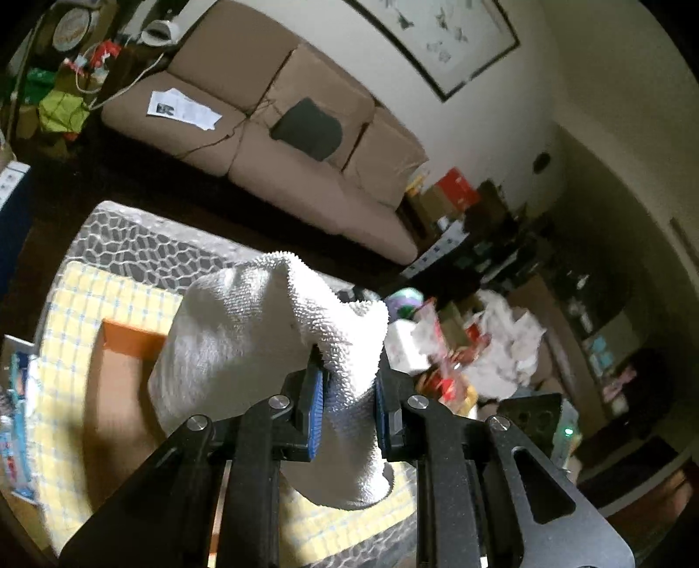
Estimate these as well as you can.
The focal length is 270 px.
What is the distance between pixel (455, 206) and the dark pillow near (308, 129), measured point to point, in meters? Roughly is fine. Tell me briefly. Close to 1.5 m.
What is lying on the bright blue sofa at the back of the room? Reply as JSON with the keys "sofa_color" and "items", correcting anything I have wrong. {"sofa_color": "brown, not bright blue", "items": ["papers", "a dark cushion"]}
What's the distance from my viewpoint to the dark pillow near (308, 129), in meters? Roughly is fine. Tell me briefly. Its depth is about 1.2 m.
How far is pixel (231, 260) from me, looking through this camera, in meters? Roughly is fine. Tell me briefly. 0.6 m.
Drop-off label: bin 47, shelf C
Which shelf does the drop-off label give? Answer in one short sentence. The label gives shelf C.
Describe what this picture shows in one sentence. Your black gripper has a white towel between its jaws above a table with a yellow checked cloth and an open orange-brown box, in a cluttered room with a brown sofa.
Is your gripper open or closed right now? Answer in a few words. Partly open, with cloth between the jaws
